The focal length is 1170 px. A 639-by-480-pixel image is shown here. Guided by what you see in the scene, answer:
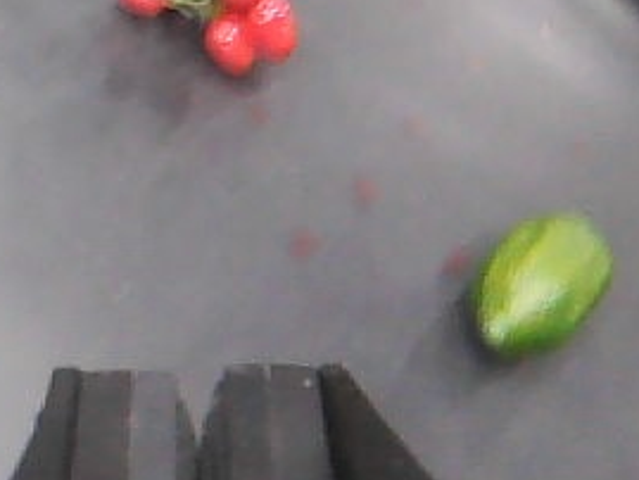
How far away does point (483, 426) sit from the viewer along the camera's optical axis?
534mm

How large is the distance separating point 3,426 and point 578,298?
0.848 feet

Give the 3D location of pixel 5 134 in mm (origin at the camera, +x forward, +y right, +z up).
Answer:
(499, -136, 46)

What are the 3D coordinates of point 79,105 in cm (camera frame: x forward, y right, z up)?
(52.8, -11.0, 6.2)

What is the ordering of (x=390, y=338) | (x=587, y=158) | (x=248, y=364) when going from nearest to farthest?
(x=248, y=364) → (x=390, y=338) → (x=587, y=158)

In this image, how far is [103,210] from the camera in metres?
0.50

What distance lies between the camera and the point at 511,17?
722 mm

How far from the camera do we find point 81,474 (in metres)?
0.10

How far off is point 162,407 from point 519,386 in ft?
1.53

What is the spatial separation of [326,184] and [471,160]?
0.10 meters

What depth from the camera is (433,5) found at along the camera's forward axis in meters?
0.69

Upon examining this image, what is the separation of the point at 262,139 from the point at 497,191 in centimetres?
13.5

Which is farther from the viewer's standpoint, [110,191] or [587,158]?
[587,158]

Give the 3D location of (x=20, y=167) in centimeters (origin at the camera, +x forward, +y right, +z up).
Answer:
(49.2, -12.8, 3.1)

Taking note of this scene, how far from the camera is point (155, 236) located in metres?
0.51

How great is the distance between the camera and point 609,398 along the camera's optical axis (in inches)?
22.80

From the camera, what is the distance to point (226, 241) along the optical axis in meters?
0.52

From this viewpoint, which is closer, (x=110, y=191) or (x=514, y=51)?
(x=110, y=191)

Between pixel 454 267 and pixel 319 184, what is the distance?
0.08 metres

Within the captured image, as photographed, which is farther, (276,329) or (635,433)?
(635,433)

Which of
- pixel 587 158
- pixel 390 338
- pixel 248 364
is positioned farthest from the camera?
pixel 587 158

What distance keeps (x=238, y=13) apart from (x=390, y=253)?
0.14 metres

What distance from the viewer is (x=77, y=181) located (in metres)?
0.50
